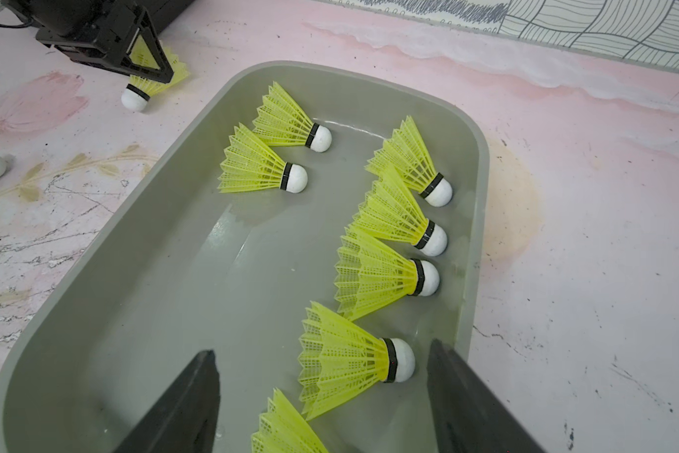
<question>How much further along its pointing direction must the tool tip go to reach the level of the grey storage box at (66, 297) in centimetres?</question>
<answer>10.0 centimeters</answer>
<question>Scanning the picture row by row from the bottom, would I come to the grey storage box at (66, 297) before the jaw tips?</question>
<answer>no</answer>
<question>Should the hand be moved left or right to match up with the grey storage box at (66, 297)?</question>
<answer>left</answer>
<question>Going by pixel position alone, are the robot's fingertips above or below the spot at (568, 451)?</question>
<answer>above</answer>
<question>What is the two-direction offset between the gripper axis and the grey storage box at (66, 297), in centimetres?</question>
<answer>17.2 centimeters left, then 7.8 centimeters down</answer>
